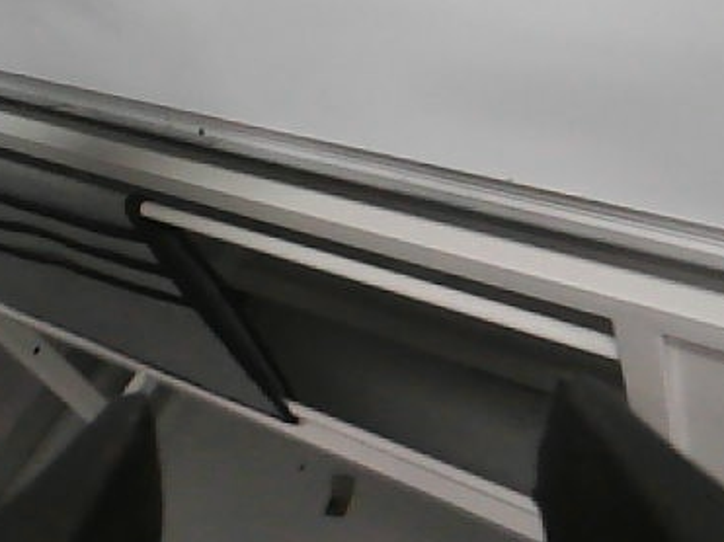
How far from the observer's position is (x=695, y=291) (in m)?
0.37

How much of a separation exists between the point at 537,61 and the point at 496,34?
0.01 m

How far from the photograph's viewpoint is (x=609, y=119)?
0.30 meters

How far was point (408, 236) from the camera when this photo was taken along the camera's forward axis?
425 mm

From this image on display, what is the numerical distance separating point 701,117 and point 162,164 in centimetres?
30.3

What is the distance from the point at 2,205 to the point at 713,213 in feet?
1.72

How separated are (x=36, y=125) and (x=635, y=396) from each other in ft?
1.18

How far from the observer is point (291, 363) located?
72.0cm

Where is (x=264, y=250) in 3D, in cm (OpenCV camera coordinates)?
(-5.4, -1.1, 53.0)

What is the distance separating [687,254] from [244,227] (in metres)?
0.27

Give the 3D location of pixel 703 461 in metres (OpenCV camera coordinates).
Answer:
(0.170, 0.094, 0.489)

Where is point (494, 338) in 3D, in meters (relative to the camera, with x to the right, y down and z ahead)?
(0.067, 0.034, 0.487)

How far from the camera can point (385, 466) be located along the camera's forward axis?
0.78 meters

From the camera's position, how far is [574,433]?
0.10 metres

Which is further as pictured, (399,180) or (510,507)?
(510,507)

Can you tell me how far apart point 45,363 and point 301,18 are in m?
0.96

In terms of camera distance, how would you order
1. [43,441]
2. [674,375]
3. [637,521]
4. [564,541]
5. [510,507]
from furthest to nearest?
[43,441] → [510,507] → [674,375] → [564,541] → [637,521]

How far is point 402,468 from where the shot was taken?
30.29 inches

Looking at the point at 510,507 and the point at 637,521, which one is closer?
the point at 637,521

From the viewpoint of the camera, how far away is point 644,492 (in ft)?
0.29

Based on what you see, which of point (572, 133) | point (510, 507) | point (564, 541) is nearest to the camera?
point (564, 541)

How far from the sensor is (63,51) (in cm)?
44.7
